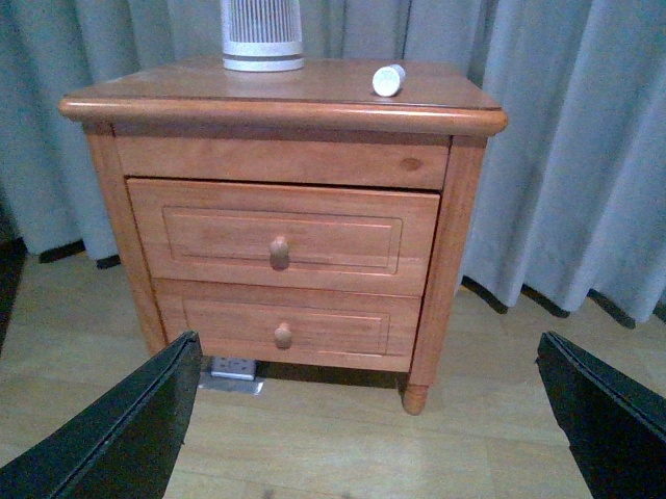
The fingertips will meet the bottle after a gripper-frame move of 4.8cm to the right, 1.0cm up and 39.7cm forward.
